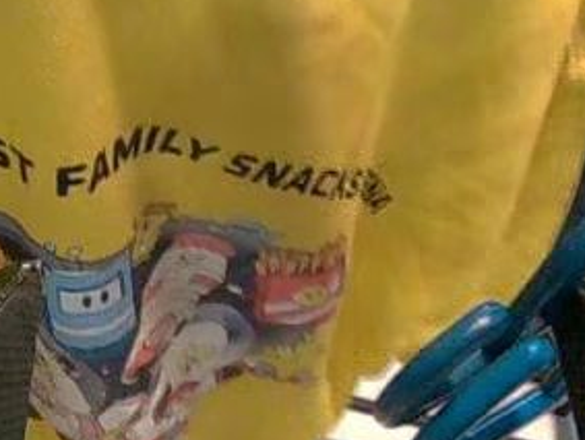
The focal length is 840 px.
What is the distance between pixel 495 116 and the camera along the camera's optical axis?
0.322 meters

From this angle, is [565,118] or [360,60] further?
[565,118]

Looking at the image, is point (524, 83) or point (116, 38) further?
point (524, 83)

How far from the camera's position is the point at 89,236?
0.284m

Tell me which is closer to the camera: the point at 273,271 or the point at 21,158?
the point at 21,158

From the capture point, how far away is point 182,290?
346 millimetres

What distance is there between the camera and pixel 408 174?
14.07 inches

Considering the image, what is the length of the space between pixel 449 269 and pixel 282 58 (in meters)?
0.182

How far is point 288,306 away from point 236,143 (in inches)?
4.18

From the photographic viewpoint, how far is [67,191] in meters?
0.260

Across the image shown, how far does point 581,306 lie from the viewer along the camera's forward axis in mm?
107

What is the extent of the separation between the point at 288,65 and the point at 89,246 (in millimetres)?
98

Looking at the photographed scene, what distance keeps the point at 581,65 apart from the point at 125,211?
0.201m

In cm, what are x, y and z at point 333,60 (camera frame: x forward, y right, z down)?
(25.2, 1.2, -4.8)

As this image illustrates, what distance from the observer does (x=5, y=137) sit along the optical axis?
23.7 centimetres

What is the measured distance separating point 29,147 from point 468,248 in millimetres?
213

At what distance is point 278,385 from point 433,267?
3.70 inches

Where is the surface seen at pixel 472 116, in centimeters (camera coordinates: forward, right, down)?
(32.3, 6.8, -4.0)

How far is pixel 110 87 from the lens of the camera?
23.7 cm

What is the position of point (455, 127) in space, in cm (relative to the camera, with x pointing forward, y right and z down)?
(33.0, 6.3, -3.6)

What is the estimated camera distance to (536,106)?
0.321 m
